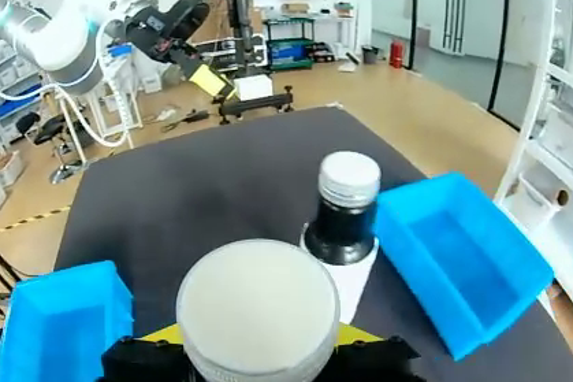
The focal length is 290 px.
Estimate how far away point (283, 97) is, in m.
2.407
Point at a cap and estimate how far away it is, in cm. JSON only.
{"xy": [349, 182], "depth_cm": 17.8}
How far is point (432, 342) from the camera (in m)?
0.270
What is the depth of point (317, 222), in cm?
21.7
